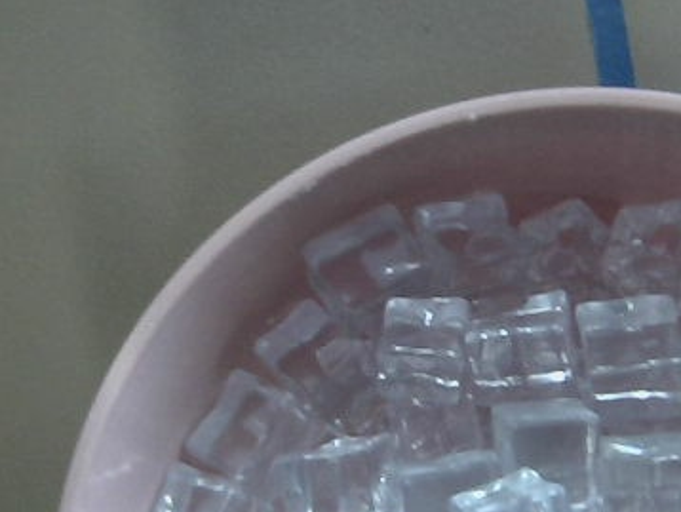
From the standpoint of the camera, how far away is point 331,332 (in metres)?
0.217

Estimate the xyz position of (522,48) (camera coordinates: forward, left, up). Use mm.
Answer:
(263, -54, 61)

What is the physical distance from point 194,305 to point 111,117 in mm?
119

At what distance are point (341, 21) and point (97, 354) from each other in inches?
4.94

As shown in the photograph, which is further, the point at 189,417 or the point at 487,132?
the point at 189,417

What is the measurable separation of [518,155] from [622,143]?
21mm

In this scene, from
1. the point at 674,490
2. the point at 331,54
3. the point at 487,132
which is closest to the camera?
the point at 487,132

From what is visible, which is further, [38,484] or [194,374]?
[38,484]

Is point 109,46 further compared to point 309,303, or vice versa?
point 109,46

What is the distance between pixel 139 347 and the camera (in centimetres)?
16.5

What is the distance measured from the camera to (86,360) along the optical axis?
27.1cm

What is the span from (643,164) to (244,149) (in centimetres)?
12.4

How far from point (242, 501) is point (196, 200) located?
0.099 m

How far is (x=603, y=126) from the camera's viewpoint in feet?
0.557

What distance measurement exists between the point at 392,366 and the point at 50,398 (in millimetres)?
127

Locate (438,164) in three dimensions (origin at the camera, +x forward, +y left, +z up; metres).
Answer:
(0.183, -0.020, 0.019)

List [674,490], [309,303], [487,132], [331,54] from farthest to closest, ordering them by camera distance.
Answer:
[331,54] > [309,303] > [674,490] > [487,132]

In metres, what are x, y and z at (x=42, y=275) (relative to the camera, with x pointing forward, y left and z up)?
(0.273, 0.092, -0.006)

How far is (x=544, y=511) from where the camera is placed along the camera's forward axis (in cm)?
19.4

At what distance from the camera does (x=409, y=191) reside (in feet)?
0.644

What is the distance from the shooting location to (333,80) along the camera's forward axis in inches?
10.50

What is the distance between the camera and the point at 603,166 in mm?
192

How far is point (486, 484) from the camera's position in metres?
0.198
